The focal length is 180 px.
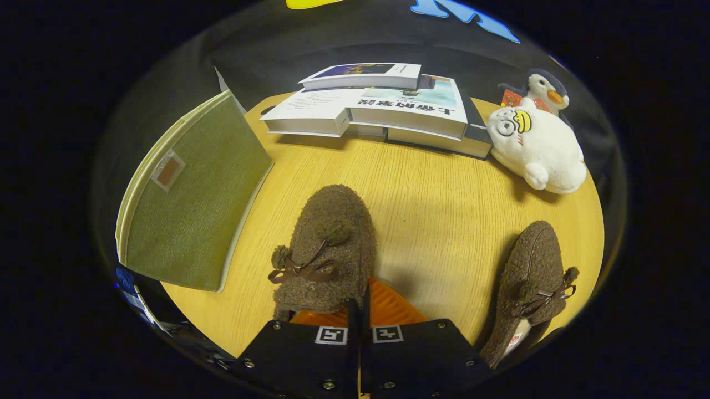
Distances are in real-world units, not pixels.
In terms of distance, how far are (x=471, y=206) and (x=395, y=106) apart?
0.597ft

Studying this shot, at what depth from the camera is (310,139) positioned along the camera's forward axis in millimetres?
302

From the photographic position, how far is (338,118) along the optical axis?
21.6cm

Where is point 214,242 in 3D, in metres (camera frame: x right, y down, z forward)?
(-0.194, 0.054, 0.180)

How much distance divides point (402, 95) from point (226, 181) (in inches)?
11.57

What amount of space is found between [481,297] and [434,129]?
24.5 cm

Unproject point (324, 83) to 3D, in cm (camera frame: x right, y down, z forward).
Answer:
(-7.2, -27.3, 27.0)

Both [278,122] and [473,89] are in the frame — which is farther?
[473,89]

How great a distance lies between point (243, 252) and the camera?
210mm

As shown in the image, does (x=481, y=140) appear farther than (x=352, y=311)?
Yes

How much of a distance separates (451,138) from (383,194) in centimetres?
12.9

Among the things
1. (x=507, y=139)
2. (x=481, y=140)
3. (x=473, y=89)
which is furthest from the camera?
(x=473, y=89)

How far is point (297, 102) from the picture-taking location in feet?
0.87

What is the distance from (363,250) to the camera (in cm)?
12.7

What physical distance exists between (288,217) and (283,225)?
1.4 centimetres

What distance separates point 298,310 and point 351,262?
5.1 centimetres

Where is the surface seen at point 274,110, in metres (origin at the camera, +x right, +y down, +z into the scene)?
(-0.161, -0.206, 0.265)

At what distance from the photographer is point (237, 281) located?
0.621ft

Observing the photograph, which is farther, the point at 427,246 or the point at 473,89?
the point at 473,89

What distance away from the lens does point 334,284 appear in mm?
103

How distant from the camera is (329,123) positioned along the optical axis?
8.67 inches

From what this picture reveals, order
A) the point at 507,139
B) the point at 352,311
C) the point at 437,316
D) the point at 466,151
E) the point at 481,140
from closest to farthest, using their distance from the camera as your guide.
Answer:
the point at 352,311 → the point at 437,316 → the point at 507,139 → the point at 481,140 → the point at 466,151

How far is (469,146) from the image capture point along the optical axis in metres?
0.22
